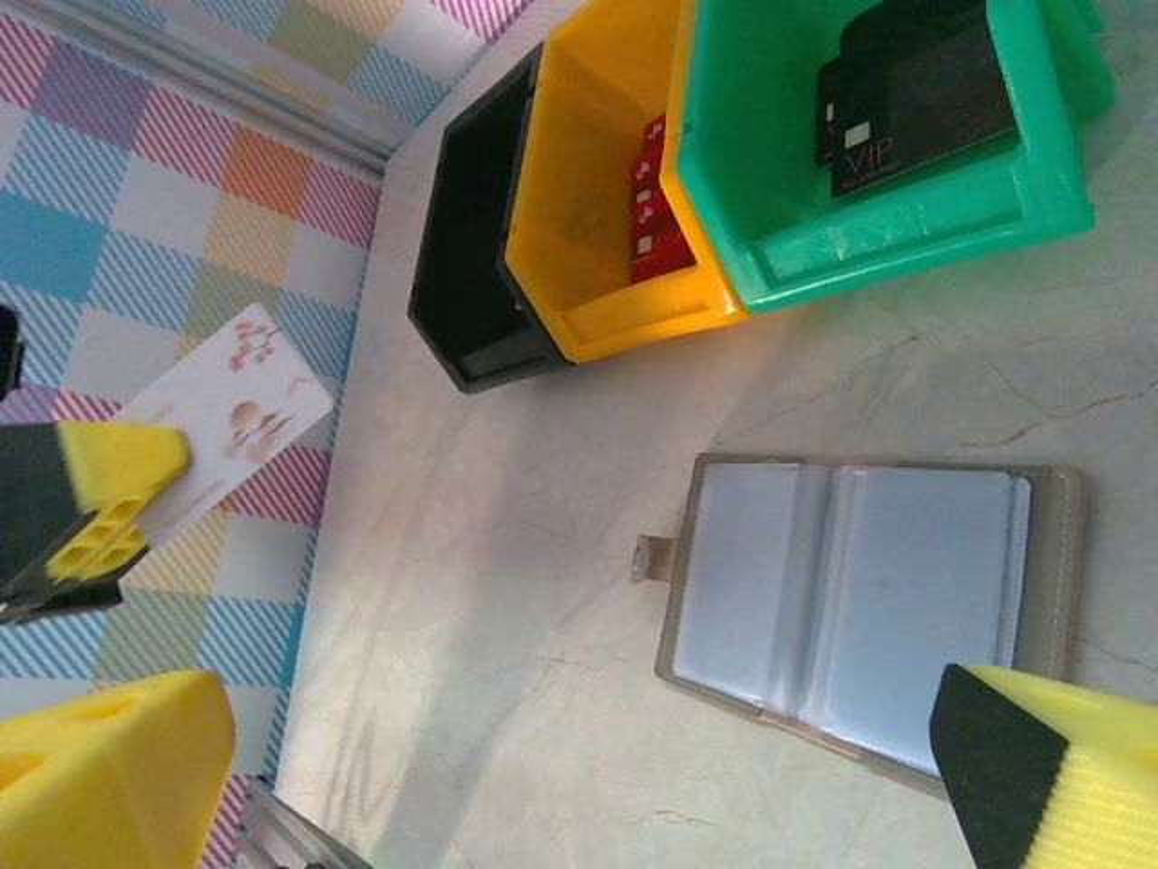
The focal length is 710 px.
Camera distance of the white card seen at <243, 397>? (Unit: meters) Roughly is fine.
About 0.26 meters.
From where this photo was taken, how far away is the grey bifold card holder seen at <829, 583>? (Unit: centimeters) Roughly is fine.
About 26 centimeters.
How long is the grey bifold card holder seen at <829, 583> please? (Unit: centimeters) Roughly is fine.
About 15 centimeters.
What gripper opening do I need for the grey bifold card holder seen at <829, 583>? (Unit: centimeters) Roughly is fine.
About 10 centimeters.
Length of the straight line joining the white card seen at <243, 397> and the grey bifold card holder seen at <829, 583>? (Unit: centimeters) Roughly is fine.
About 23 centimeters.
